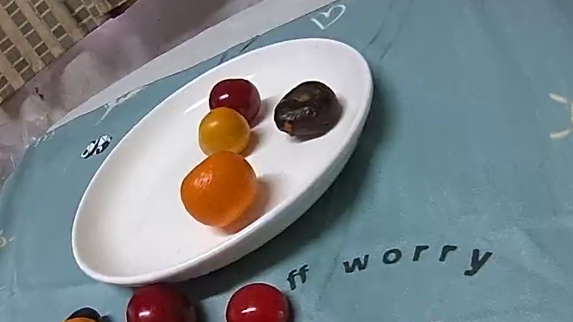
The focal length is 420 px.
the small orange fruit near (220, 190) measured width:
0.05m.
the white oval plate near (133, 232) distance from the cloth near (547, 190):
0.28m.
